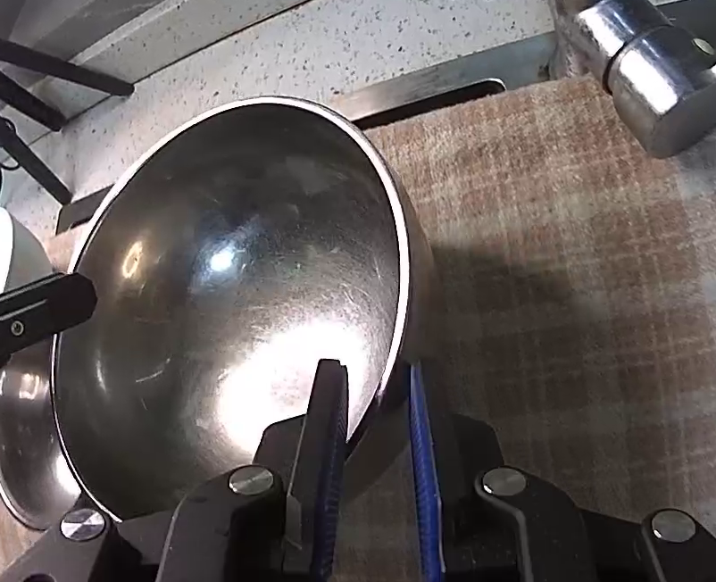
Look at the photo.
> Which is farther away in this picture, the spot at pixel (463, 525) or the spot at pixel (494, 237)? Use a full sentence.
Of the spot at pixel (463, 525) and the spot at pixel (494, 237), the one sitting further away is the spot at pixel (494, 237).
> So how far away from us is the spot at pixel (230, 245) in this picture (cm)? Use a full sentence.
From the lens, the spot at pixel (230, 245) is about 20.1 centimeters away.
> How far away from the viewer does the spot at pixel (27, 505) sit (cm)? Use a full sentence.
Seen from the camera, the spot at pixel (27, 505) lies at a depth of 22.3 centimeters.
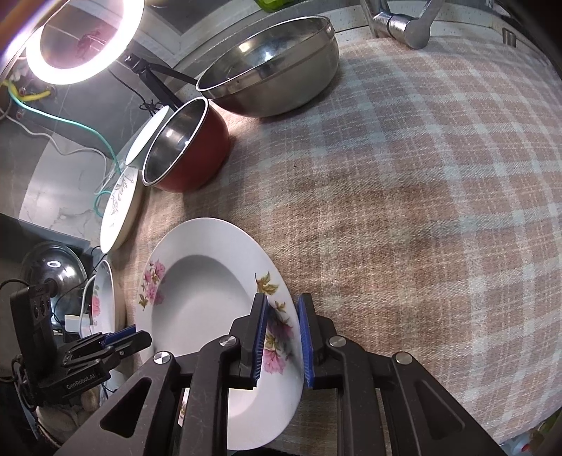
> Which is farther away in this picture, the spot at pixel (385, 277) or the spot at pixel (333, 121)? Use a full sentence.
Of the spot at pixel (385, 277) and the spot at pixel (333, 121), the one sitting further away is the spot at pixel (333, 121).
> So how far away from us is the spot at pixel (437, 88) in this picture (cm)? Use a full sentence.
From the lens, the spot at pixel (437, 88) is about 12.0 centimeters away.
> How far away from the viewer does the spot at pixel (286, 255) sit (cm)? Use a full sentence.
Seen from the camera, the spot at pixel (286, 255) lies at a depth of 15.6 centimeters.
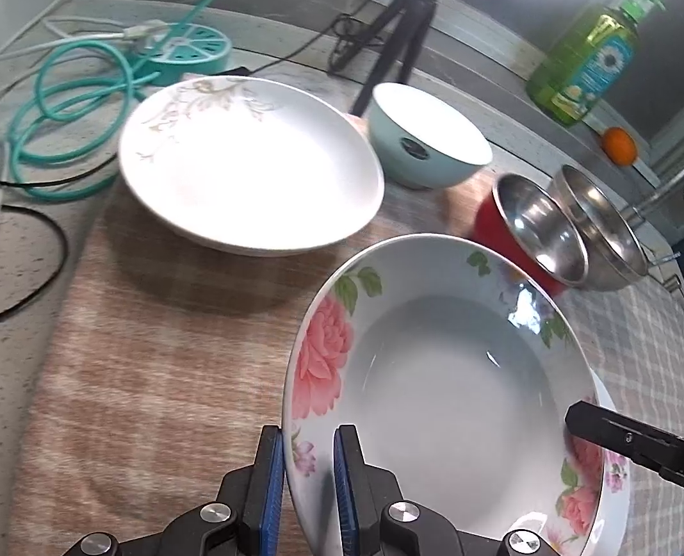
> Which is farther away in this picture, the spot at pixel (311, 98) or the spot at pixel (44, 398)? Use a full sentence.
Of the spot at pixel (311, 98) and the spot at pixel (44, 398), the one sitting further away is the spot at pixel (311, 98).
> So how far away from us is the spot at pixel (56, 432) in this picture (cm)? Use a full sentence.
From the lens, the spot at pixel (56, 432) is about 14.9 centimeters away.
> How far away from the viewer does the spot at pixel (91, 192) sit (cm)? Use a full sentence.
Seen from the camera, the spot at pixel (91, 192) lies at a depth of 25.9 centimeters.
